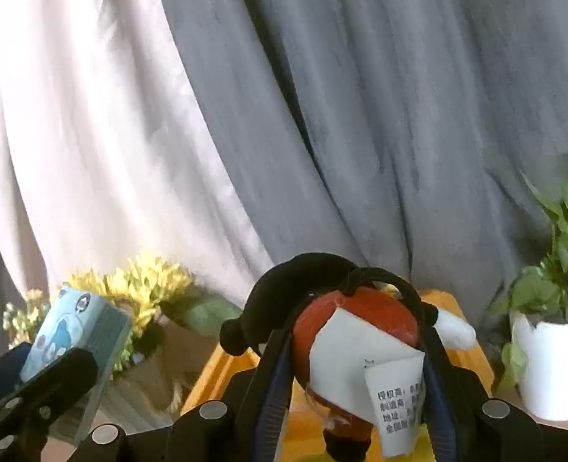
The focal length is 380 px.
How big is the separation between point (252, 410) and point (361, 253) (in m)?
0.41

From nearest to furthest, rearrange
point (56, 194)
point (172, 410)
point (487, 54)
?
1. point (487, 54)
2. point (172, 410)
3. point (56, 194)

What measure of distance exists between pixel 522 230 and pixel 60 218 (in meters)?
0.68

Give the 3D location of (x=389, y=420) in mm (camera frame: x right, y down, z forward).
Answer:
(27, 51, 88)

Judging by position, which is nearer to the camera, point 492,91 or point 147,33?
point 492,91

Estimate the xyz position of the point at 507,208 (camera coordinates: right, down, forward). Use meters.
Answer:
(0.302, -0.032, 0.447)

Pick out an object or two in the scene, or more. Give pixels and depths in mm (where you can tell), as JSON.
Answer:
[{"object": "potted plant", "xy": [567, 354], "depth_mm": 272}, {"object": "tissue pack", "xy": [71, 337]}, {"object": "orange basket", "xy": [217, 367], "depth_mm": 406}]

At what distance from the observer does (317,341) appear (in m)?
0.10

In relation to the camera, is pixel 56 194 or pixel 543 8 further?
pixel 56 194

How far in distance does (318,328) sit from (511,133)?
414mm

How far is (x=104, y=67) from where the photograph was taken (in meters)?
0.43

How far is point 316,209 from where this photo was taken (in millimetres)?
445

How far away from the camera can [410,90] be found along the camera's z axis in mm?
356

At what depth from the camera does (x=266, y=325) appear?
158mm

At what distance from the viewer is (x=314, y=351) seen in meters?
0.10

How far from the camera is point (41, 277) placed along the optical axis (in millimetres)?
624

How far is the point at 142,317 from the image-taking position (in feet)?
1.29

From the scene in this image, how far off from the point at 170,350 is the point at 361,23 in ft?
1.57
